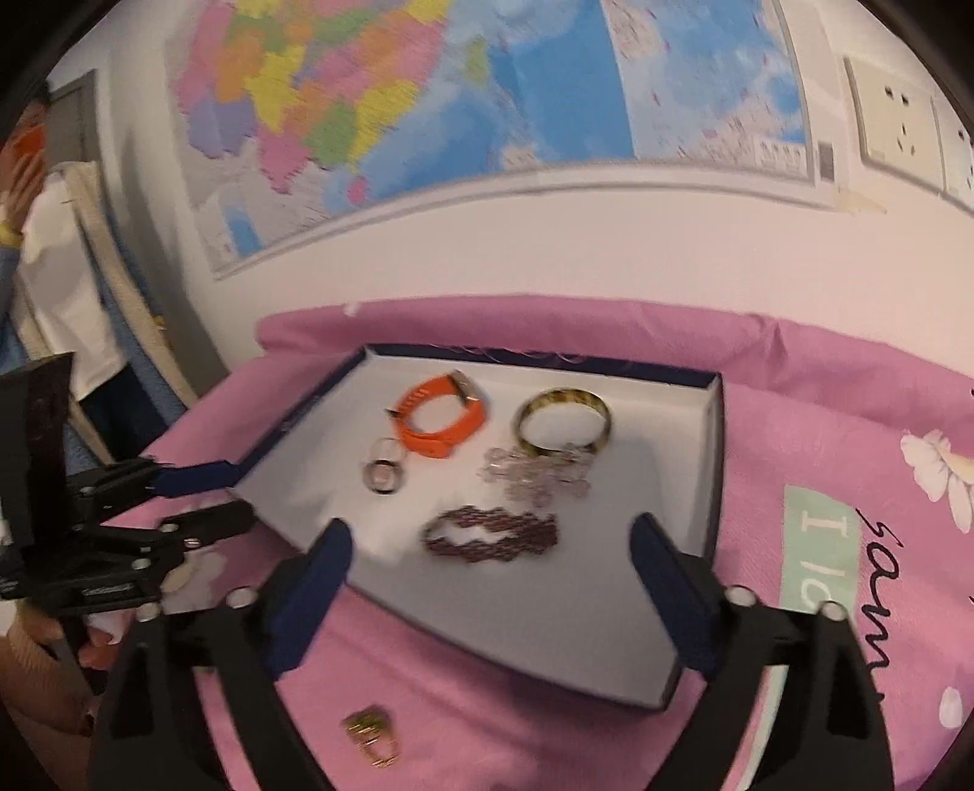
The span of the orange watch from edge to edge is 6.1 centimetres.
